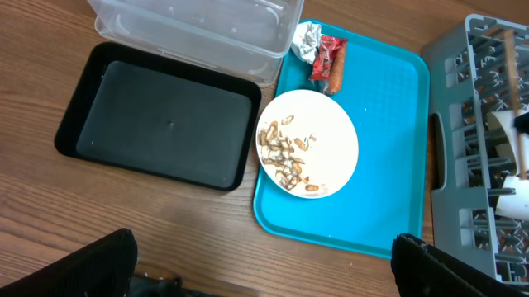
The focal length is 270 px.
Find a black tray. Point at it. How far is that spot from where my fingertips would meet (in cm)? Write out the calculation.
Where the fingertips would meet: pixel (262, 244), depth ≈ 9.5 cm
Black tray: pixel (160, 115), depth ≈ 44.1 cm
Ahead = object depth - fingertip depth = 44.1 - 9.5 = 34.6 cm
Right of the fingertips ≈ -17.1 cm
Down from the fingertips ≈ -8.9 cm
Straight-line distance = √(ahead² + right² + down²) = √(34.6² + (-17.1)² + (-8.9)²) = 39.6 cm
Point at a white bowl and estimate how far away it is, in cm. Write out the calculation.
Location: (322, 120)
Opposite edges: (268, 105), (345, 182)
Size in pixels = √((345 - 268)² + (182 - 105)²) = 109 px
True size ≈ 18.5 cm
Distance = focal length · true size / size in pixels = 270 · 18.5 / 109 = 45.8 cm
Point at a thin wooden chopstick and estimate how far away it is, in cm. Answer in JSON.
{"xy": [509, 33], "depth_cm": 52.2}
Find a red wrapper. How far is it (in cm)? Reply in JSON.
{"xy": [331, 44], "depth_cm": 50.2}
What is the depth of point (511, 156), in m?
0.427
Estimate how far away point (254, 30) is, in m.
0.508
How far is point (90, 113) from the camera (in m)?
0.422
